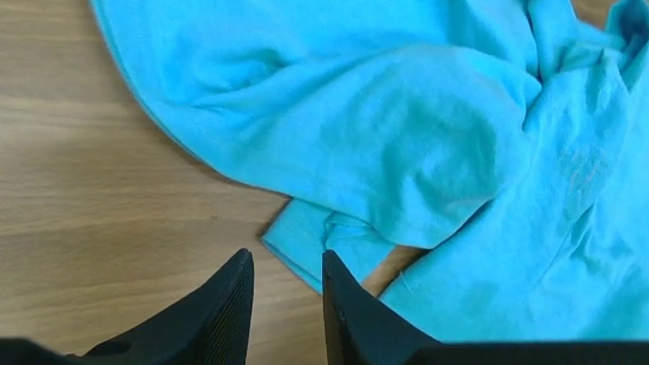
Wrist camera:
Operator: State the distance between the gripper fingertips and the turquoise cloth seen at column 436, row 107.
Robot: About 11.2 centimeters
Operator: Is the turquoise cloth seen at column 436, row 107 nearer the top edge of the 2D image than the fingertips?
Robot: Yes
